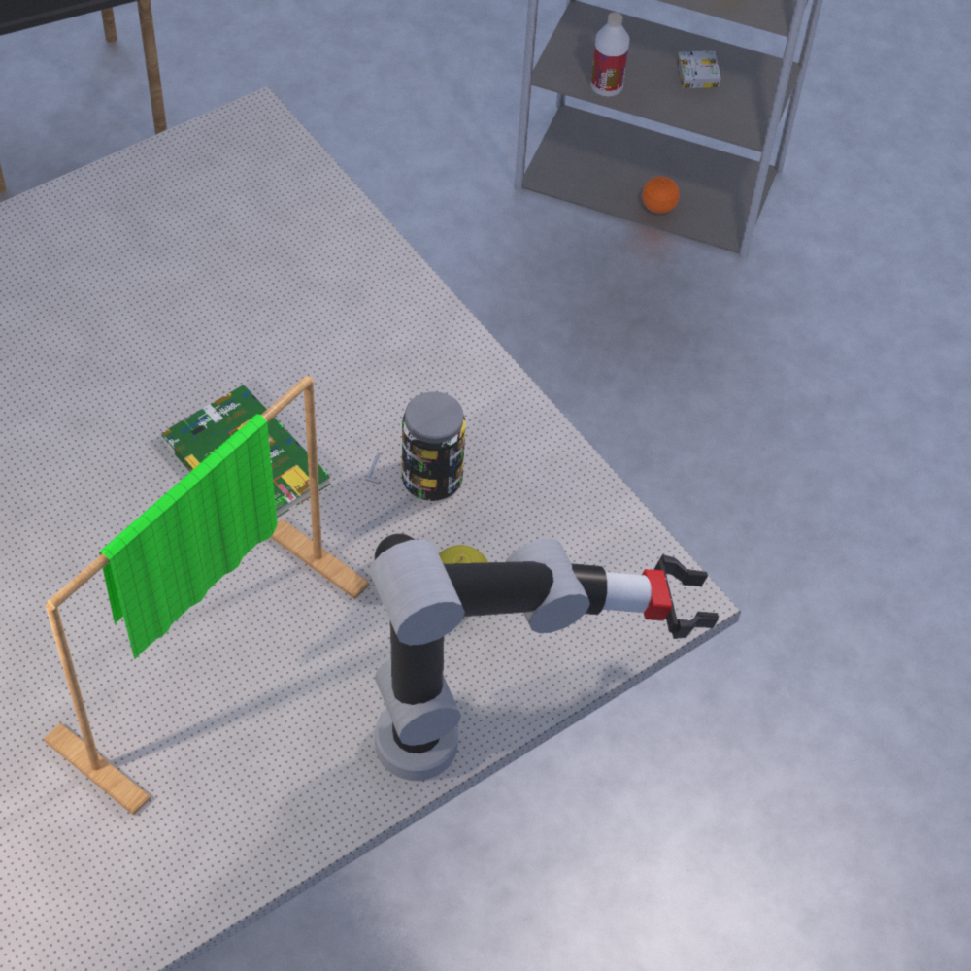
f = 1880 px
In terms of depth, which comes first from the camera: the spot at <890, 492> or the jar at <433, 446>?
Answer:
jar at <433, 446>
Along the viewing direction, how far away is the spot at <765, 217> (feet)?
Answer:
13.9
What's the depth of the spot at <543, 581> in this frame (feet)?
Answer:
7.5
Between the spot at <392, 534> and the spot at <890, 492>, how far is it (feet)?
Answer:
5.2
